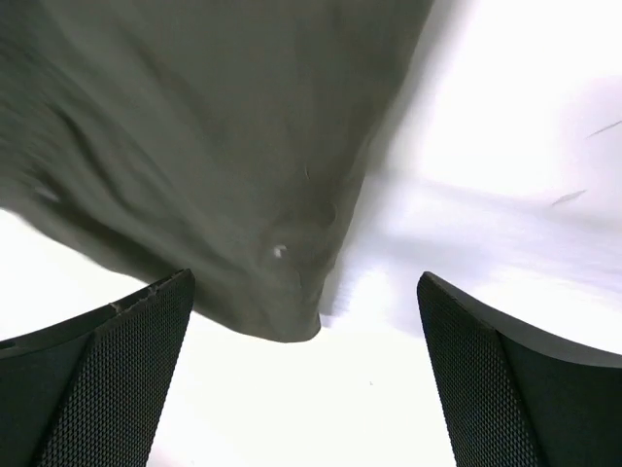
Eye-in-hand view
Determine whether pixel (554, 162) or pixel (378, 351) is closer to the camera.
Pixel (554, 162)
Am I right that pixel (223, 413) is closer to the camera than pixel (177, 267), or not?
Nope
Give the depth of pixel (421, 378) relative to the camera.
About 9.5 in
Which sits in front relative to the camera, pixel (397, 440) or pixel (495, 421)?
Pixel (495, 421)
